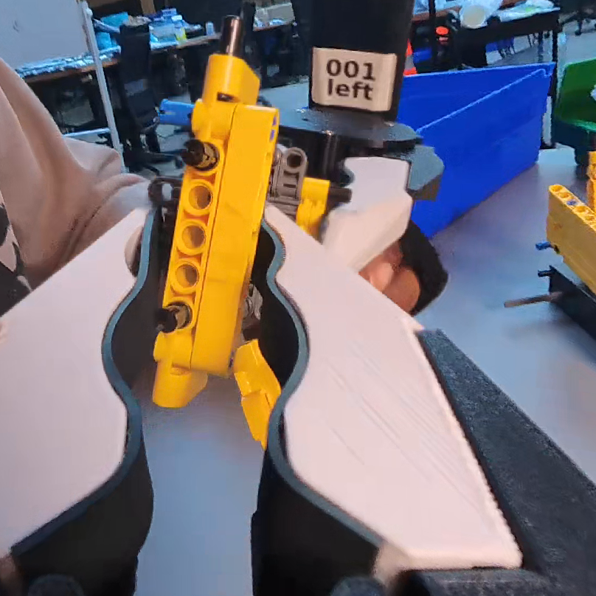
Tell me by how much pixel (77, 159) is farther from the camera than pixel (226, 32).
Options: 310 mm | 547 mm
310 mm
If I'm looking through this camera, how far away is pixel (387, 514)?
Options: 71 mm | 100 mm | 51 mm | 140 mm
71 mm
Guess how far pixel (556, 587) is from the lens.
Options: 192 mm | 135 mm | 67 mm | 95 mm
67 mm
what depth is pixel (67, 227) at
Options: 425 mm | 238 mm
425 mm
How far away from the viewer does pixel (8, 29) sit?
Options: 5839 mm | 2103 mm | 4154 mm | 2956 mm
2956 mm
